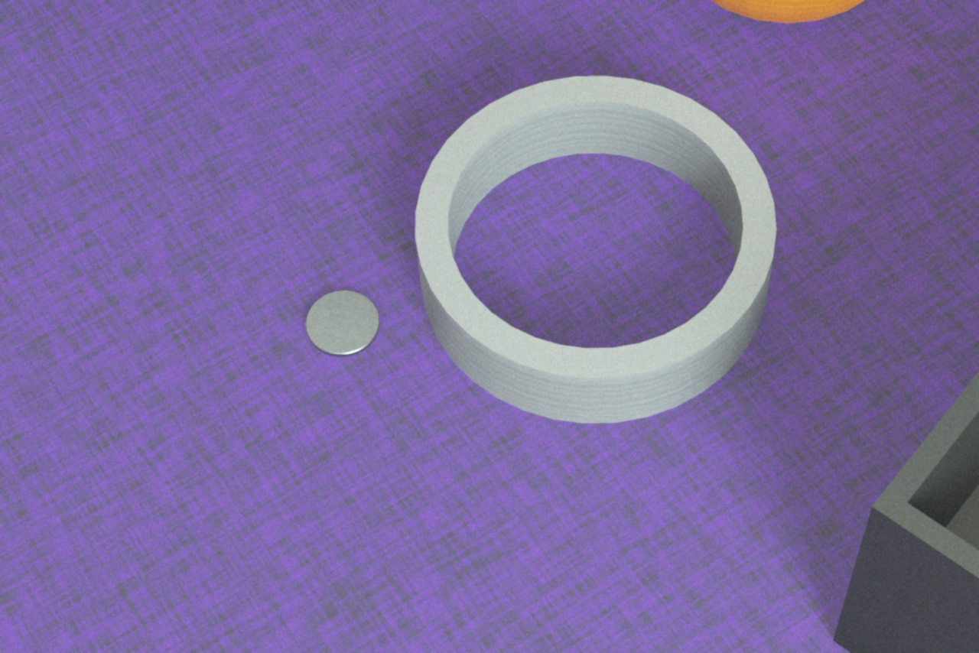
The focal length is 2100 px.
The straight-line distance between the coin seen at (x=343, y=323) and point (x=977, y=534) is 0.17 metres.
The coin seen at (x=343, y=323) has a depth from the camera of 0.55 metres.
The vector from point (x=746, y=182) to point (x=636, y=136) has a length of 0.04 metres.
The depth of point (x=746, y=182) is 0.55 metres.
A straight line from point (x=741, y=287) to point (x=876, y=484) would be 0.06 metres long.
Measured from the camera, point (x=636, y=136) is 0.57 metres away.
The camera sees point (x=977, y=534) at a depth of 0.52 metres.
